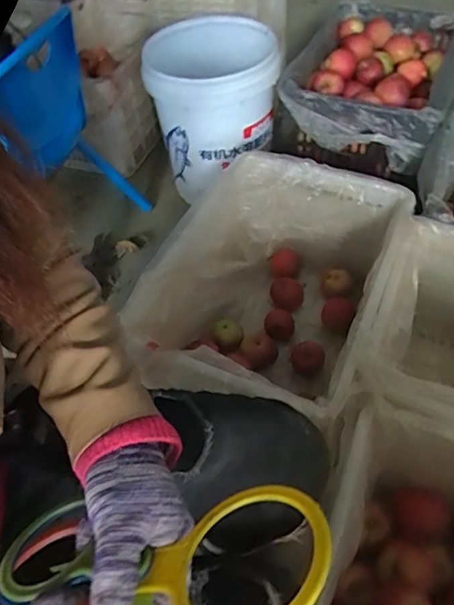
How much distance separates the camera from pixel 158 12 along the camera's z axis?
1262 millimetres

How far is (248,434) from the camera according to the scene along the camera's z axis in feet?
1.37

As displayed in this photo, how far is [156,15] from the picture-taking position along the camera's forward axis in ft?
4.15

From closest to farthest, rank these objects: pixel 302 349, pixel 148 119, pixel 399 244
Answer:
1. pixel 399 244
2. pixel 302 349
3. pixel 148 119

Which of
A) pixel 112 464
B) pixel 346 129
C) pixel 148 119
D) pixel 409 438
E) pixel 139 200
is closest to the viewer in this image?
pixel 112 464

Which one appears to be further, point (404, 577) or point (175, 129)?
point (175, 129)

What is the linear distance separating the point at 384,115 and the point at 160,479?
2.916 feet

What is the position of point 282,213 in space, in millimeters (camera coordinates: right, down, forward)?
(111, -179, 970)

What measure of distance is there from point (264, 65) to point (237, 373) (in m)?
0.68

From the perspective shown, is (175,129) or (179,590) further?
(175,129)

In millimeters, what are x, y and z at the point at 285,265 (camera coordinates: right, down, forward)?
(132, -84, 1095)

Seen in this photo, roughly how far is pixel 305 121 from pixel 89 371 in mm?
892

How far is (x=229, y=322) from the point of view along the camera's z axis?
960mm

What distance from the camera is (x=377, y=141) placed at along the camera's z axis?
990 mm

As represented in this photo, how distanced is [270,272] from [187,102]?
0.40 m

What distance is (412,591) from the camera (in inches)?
23.25

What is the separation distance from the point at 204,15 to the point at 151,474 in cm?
118.5

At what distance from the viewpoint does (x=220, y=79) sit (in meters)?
1.00

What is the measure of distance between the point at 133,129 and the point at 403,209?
0.86 metres

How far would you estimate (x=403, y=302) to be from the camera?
2.362 feet

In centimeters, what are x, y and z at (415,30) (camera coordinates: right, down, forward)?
(46.8, -67.5, 119.5)

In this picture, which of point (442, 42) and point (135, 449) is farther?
point (442, 42)

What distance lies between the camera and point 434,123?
3.003 feet
